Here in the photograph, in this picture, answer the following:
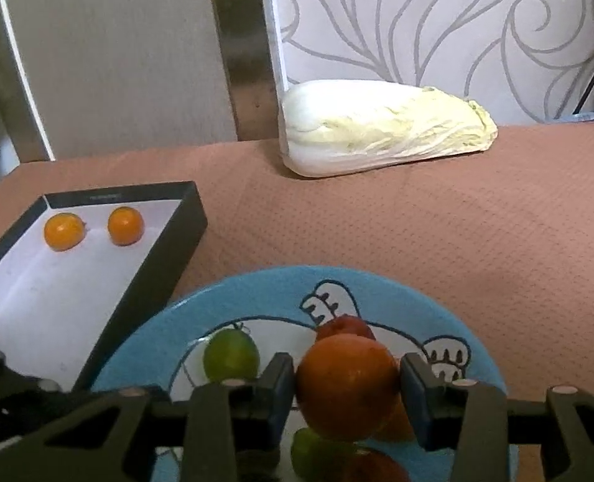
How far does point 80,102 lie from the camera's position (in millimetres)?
527

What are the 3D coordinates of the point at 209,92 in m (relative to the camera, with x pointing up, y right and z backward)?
(0.172, -0.104, -0.512)

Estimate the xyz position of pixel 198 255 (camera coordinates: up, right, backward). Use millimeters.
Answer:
(-11, -75, -344)

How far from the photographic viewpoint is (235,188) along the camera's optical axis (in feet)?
1.364

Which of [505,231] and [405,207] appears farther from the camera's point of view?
[405,207]

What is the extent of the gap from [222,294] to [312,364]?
138 mm

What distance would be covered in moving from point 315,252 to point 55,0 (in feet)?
1.452

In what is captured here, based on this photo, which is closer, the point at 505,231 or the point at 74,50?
the point at 505,231

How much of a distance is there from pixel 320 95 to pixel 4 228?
14.45 inches

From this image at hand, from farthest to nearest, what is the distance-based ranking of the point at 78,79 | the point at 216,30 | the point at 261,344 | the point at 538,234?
the point at 78,79 > the point at 216,30 > the point at 538,234 > the point at 261,344

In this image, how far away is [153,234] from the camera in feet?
1.209

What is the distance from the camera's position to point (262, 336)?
258 millimetres

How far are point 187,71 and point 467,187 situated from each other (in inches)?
13.18

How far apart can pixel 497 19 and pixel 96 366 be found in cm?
54.6

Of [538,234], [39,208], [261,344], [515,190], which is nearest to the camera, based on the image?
[261,344]

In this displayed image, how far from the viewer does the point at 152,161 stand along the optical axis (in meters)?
0.494

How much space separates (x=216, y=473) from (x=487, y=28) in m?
0.569

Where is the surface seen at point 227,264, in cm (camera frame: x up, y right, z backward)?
(-1.7, -5.0, -33.0)

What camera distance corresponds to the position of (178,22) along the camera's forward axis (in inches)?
18.17

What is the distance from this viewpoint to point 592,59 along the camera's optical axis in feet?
1.583

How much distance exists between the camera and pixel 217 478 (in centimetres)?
6.1

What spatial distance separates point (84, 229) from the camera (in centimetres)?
38.3

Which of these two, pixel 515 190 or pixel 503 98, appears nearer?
pixel 515 190
